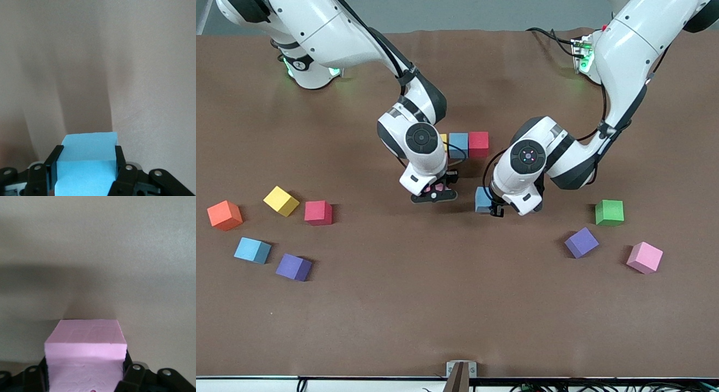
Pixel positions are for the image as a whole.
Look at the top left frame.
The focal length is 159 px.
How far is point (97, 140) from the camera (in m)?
0.161
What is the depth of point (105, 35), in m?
0.192
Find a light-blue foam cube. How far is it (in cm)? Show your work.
Position in the image: (87, 161)
Edge pixels: (56, 164), (116, 164)
Size in the image = 116 - 56 = 60 px
Actual size: about 4.8 cm
Distance = focal length * actual size / size in the image = 159 * 4.8 / 60 = 12.7 cm
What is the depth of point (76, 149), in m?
0.146
